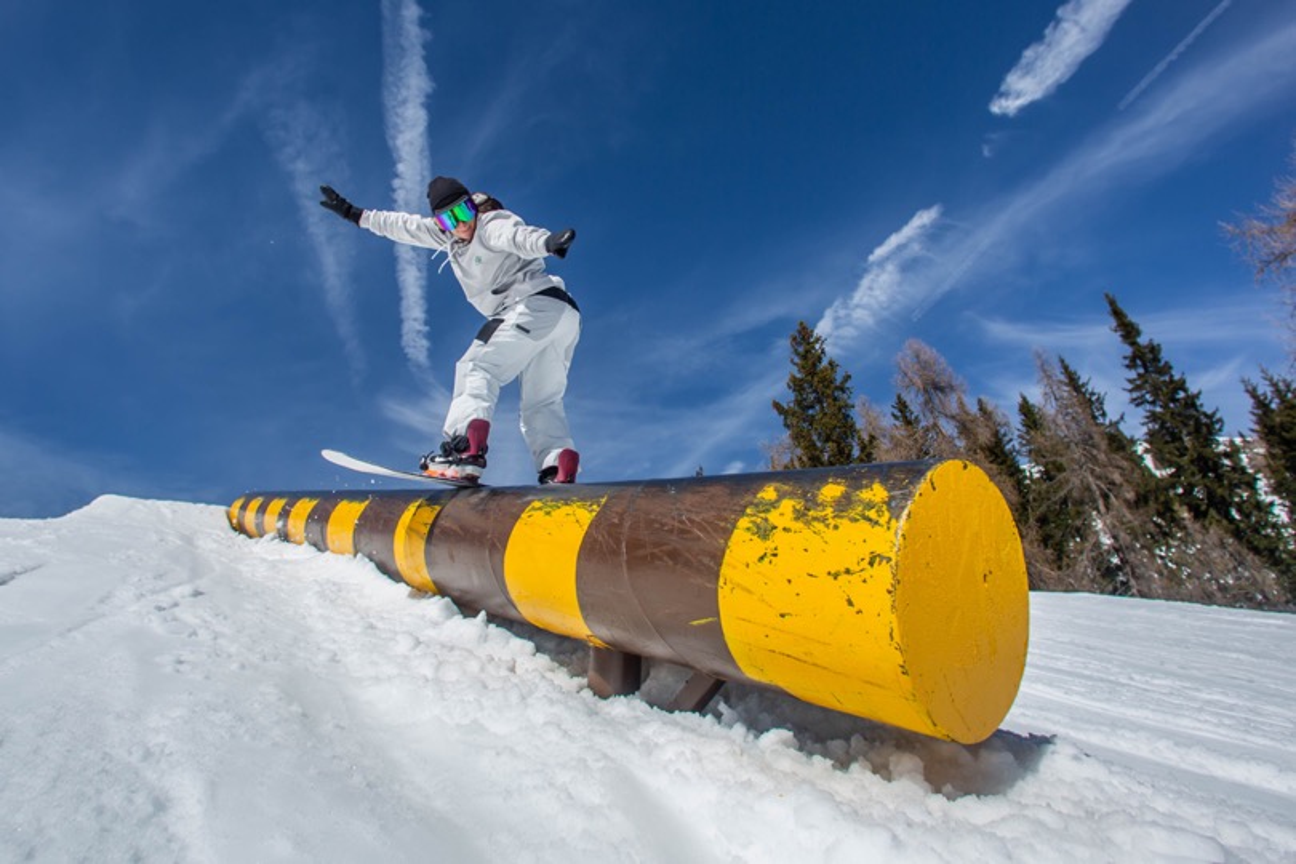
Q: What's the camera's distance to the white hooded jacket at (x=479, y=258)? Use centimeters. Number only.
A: 350.2
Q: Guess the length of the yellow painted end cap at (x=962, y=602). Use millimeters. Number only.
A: 615
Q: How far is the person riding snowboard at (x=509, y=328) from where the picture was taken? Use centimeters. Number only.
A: 331.3
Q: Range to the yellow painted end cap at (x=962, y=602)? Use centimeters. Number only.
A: 144.5
